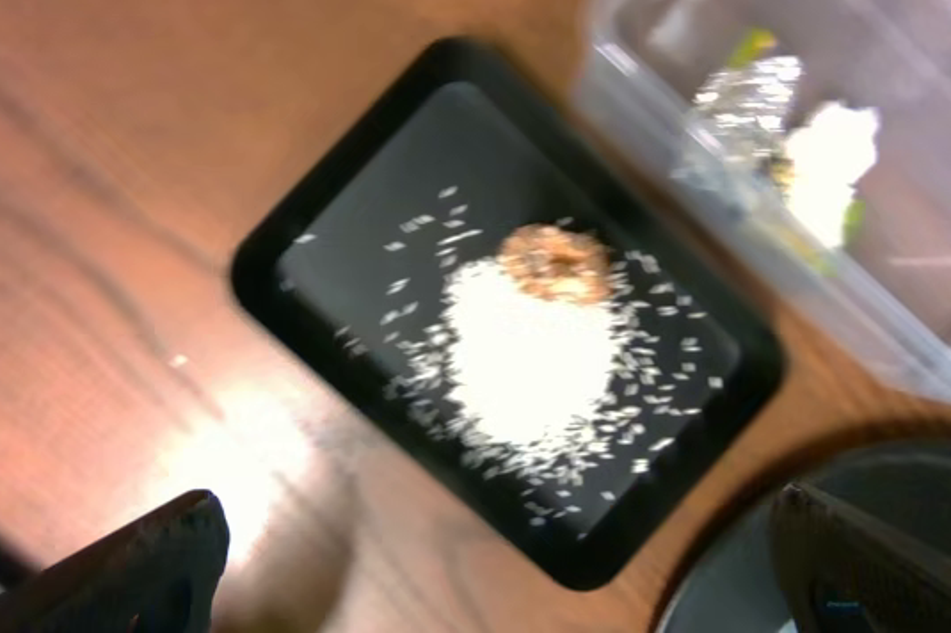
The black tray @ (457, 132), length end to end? 27.9 cm
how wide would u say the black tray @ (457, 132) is 19.7 cm
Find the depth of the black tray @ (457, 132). 33.6 cm
